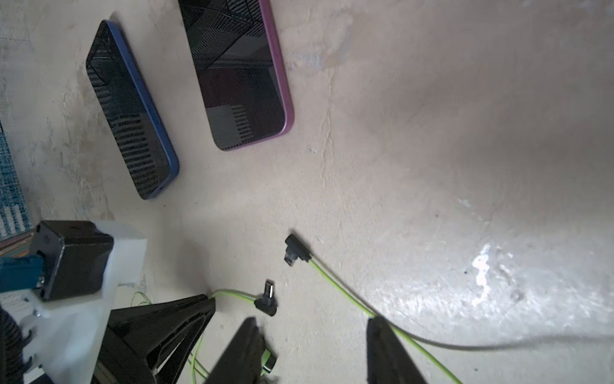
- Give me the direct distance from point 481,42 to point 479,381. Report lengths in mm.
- 153 millimetres
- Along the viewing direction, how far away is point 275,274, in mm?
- 223 millimetres
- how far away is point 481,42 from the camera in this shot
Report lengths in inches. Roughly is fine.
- 5 inches
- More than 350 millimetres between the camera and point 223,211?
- No
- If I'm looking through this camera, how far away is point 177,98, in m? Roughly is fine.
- 0.25 metres
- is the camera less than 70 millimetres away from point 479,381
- No
